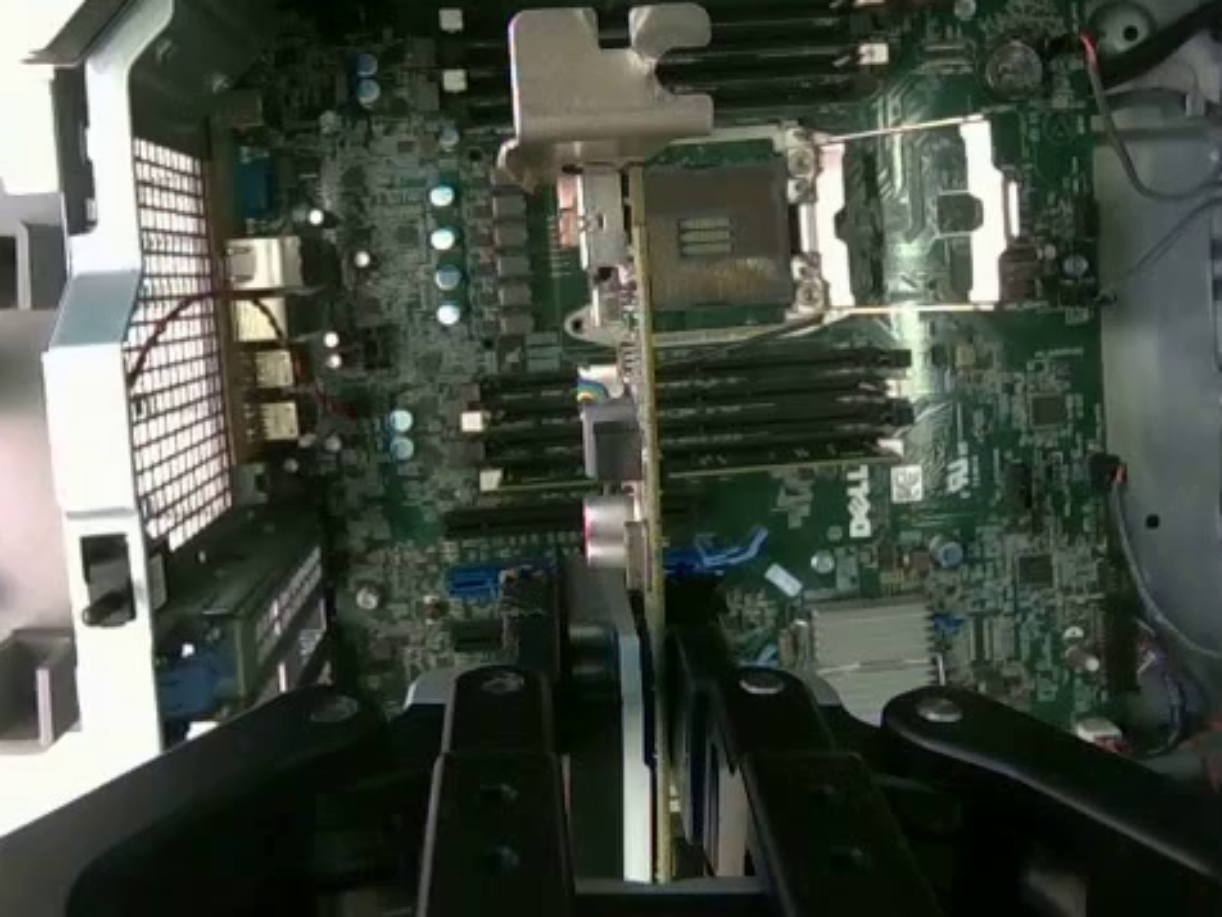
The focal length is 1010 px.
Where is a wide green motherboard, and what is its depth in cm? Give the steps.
Pixel: (879, 481)
Edges: (264, 380), (1097, 341)
Apparent span = √((1097 − 264)² + (380 − 341)²) = 834 px
Actual span ≈ 29.6 cm
Distance = focal length × actual span ÷ apparent span = 1010 × 29.6 ÷ 834 = 35.8 cm
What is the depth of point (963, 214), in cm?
36.1
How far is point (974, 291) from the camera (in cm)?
32.0
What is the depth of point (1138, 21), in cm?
37.6
